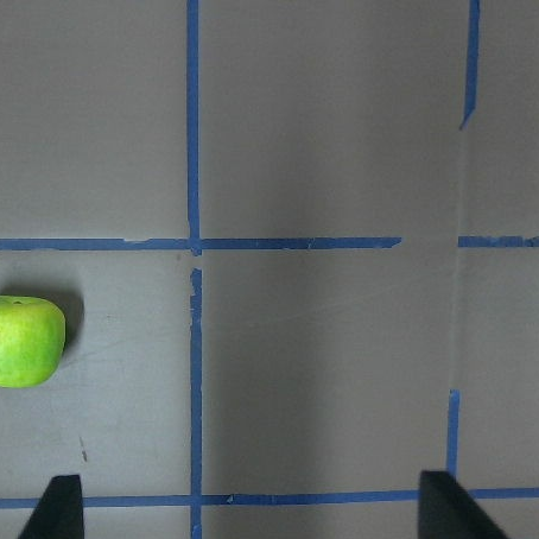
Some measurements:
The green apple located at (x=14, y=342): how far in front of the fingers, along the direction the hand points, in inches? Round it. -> Something like 10 in.
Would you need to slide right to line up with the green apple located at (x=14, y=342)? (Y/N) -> N.
